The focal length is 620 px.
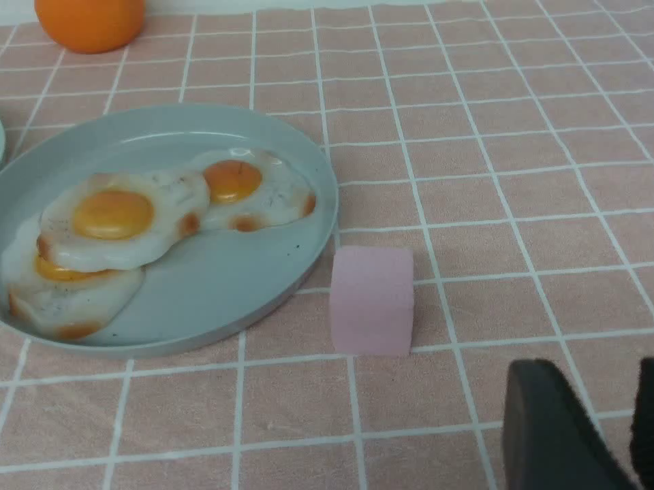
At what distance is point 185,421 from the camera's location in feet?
0.824

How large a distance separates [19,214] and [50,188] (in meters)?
0.025

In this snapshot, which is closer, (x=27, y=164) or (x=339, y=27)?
(x=27, y=164)

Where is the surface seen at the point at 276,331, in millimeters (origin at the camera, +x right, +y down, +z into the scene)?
(-23, 40, 281)

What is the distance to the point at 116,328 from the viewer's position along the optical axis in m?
0.284

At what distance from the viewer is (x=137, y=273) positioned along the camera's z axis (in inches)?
11.83

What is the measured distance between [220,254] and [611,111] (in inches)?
10.68

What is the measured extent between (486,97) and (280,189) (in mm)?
169

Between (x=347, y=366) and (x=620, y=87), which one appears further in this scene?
(x=620, y=87)

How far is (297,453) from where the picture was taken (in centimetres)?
23.9

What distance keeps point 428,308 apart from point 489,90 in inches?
7.98

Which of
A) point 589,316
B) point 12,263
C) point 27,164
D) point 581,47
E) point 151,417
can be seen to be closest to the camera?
point 151,417

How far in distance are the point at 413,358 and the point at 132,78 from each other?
11.91 inches

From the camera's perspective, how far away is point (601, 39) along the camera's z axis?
470 millimetres

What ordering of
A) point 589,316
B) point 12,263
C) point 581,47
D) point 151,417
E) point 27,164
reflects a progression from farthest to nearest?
point 581,47 → point 27,164 → point 12,263 → point 589,316 → point 151,417

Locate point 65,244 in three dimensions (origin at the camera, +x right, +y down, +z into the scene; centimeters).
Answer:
(-12.2, 0.0, 29.6)

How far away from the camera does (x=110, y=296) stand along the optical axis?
0.952 ft

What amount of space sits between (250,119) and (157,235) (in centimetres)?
10.9

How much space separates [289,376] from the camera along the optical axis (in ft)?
0.866

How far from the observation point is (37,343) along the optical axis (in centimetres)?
28.3

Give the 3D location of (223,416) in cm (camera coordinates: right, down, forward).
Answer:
(-4.2, 7.0, 25.2)

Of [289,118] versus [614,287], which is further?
[289,118]

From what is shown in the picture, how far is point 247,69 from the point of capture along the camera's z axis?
45.6 cm
